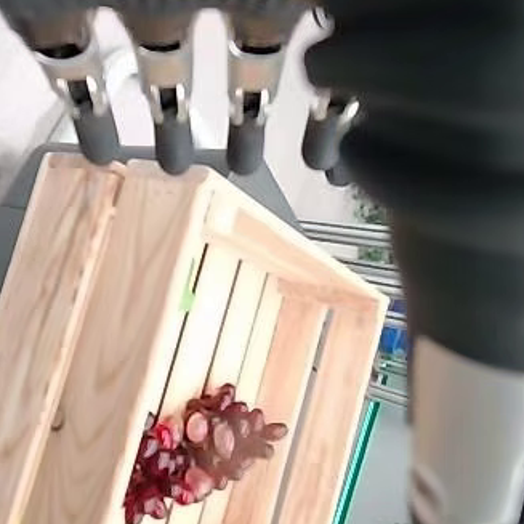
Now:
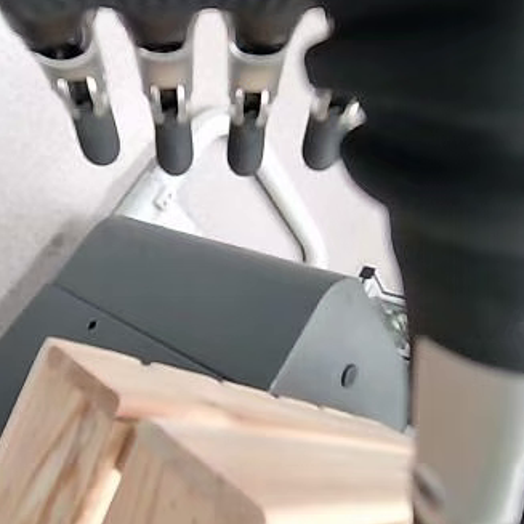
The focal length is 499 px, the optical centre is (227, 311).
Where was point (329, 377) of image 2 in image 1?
hidden
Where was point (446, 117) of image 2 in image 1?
on the gripper
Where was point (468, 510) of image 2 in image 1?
on the gripper
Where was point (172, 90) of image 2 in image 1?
on the gripper
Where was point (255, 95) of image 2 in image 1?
on the gripper
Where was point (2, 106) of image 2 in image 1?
out of view
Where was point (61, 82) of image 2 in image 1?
on the gripper
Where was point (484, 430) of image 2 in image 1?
on the gripper
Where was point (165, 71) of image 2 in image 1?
on the gripper
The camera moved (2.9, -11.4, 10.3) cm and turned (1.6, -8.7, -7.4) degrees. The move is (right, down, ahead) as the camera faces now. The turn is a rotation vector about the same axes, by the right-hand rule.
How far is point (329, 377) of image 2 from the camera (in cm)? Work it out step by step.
Match in image 1: hidden, so can't triangulate
Depth by eye ~ 42.3 cm
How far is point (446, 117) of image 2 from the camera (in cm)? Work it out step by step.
Match in image 1: it moves with the camera, so can't triangulate
Depth by eye ~ 5.1 cm
